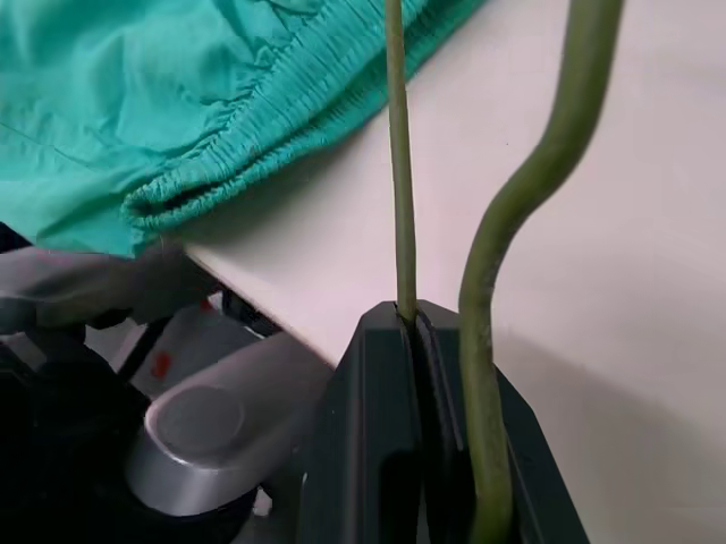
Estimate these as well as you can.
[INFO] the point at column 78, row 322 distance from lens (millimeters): 395
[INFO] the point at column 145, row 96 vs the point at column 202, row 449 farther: point at column 202, row 449
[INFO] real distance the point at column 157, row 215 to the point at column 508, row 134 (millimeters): 121
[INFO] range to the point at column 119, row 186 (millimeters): 160
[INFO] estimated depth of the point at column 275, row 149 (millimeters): 151
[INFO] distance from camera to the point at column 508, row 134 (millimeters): 138
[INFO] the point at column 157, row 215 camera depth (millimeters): 155
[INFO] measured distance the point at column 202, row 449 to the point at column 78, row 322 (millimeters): 195
